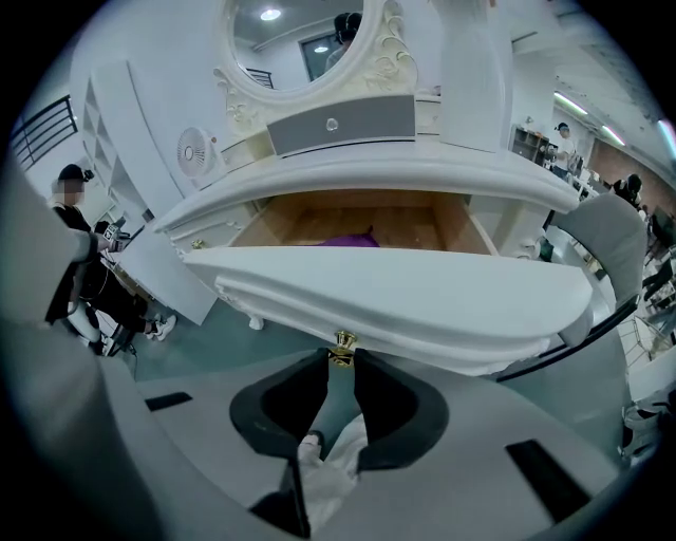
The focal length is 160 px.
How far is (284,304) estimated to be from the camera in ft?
0.386

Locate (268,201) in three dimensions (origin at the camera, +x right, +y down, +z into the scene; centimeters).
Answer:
(-13.2, -13.0, 26.5)

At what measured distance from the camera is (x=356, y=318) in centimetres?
10.1

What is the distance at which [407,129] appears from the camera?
172 mm

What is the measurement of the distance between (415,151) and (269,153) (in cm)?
50.8

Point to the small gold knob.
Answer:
[342, 347]

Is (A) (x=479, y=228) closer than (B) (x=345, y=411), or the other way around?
(A) (x=479, y=228)

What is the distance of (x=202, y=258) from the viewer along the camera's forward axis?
13.6cm

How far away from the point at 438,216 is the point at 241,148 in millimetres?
604

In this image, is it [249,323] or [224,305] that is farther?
[224,305]

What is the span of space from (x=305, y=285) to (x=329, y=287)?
0.63 inches

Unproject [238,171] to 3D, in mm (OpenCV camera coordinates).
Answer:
(-290, -282, 360)

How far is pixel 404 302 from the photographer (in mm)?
85

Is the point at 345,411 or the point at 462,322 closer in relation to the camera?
the point at 462,322

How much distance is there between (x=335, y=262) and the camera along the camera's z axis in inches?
4.06

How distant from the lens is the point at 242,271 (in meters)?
0.118

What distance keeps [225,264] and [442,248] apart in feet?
0.928

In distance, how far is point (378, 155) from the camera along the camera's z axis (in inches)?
5.16
